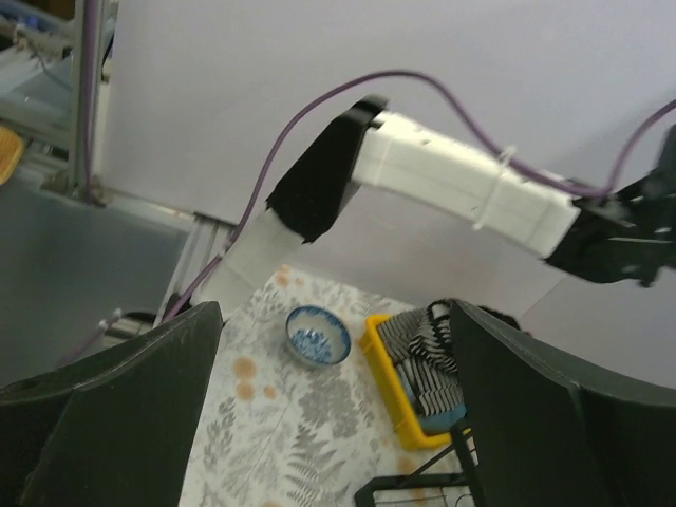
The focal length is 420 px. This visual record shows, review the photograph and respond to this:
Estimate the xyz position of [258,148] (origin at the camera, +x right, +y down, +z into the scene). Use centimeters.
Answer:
(-14.6, -20.0, 75.6)

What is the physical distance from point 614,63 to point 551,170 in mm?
200

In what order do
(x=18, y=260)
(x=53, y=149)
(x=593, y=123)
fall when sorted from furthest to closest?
(x=53, y=149) → (x=593, y=123) → (x=18, y=260)

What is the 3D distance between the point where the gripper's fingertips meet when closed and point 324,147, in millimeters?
225

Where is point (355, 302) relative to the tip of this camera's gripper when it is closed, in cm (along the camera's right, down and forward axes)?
(3.7, 7.5, 73.2)

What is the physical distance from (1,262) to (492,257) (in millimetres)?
913

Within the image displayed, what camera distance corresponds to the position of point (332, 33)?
63.2 centimetres

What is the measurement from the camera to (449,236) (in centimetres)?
90.1

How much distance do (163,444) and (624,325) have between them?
3.115ft

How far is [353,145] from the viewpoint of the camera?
0.335 m

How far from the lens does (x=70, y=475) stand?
2.66 inches

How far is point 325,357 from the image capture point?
71.9cm

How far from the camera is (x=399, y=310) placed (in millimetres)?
933

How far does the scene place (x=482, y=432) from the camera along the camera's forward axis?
116mm

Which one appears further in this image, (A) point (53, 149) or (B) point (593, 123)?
(A) point (53, 149)

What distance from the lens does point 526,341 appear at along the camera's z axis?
103 millimetres

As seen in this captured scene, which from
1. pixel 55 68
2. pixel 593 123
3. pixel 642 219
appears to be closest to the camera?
pixel 642 219

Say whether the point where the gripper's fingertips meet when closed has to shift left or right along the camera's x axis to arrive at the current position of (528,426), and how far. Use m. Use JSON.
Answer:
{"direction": "right", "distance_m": 0.042}

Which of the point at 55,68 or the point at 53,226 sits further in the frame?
the point at 55,68

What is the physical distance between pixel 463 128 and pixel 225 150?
43.2cm

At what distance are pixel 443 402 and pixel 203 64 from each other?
26.29 inches

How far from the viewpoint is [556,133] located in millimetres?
749

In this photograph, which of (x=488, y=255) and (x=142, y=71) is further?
(x=488, y=255)

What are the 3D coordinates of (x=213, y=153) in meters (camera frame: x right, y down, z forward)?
(-0.229, -0.192, 0.762)

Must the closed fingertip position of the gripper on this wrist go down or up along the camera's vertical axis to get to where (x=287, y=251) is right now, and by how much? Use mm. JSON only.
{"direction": "up", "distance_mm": 26}

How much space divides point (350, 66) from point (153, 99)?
334 millimetres

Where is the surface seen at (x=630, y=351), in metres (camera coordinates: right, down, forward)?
(0.566, 0.180, 0.796)
